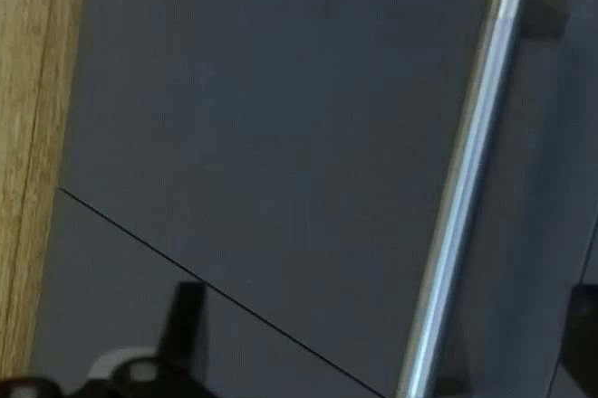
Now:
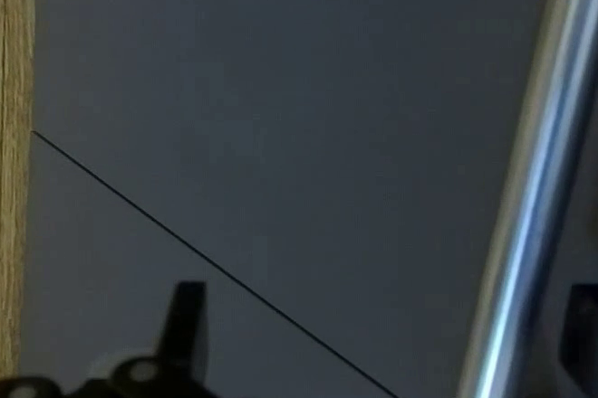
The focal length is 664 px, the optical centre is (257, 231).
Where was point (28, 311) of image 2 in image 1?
[39, 346]
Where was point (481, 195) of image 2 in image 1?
[423, 241]
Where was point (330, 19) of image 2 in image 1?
[325, 119]
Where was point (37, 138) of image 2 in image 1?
[60, 192]
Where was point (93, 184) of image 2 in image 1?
[117, 234]
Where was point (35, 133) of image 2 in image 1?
[58, 188]
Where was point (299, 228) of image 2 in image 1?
[296, 266]
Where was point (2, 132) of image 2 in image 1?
[25, 188]
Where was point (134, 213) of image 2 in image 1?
[155, 257]
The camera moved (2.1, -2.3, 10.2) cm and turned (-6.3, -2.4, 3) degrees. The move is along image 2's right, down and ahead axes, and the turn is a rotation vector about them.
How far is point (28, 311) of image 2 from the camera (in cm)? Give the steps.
In image 1: (39, 346)
Lens distortion: small
Without the rotation = (39, 346) rotated by (6.3, 2.4, -3) degrees = (76, 281)
Shift in x = 76 − 28 = 48 px
Pixels from centre = 76 − 257 = -181 px
Depth = (focal length × move right − pixels from centre × move ahead) ÷ shift = (664 × 2.1 − (-181) × 10.2) ÷ 48 = (1394.4 − (-1846.2)) ÷ 48 = 3240.6 ÷ 48 = 67.5 cm
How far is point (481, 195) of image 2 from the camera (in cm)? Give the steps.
In image 1: (423, 241)
Lens distortion: small
Without the rotation = (423, 241) rotated by (6.3, 2.4, -3) degrees = (452, 158)
Shift in y = 158 − 195 = -37 px
Pixels from centre = 158 − 231 = -73 px
Depth = (focal length × move down − pixels from centre × move ahead) ÷ shift = (664 × (-2.3) − (-73) × 10.2) ÷ (-37) = (-1527.2 − (-744.6)) ÷ (-37) = -782.6 ÷ (-37) = 21.2 cm
